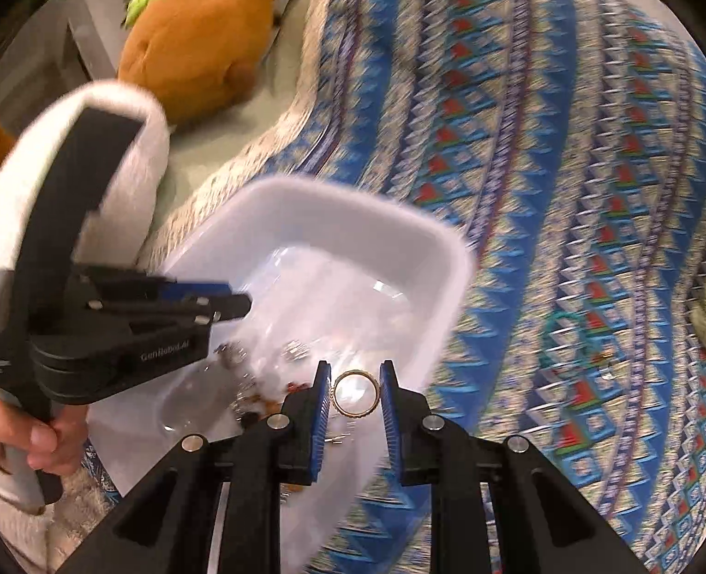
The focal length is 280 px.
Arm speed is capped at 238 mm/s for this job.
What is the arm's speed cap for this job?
238 mm/s
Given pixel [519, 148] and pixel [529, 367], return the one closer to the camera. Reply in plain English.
Weighing pixel [519, 148] against pixel [529, 367] for camera distance, the nearer is pixel [529, 367].
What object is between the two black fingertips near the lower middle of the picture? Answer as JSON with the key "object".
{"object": "ring"}
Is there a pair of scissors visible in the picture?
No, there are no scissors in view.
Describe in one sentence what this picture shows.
A black gripper holds a ring in front of a white plastic tub with small trinkets in it, on a blue patterned cloth, while a hand holds another black device at the left.
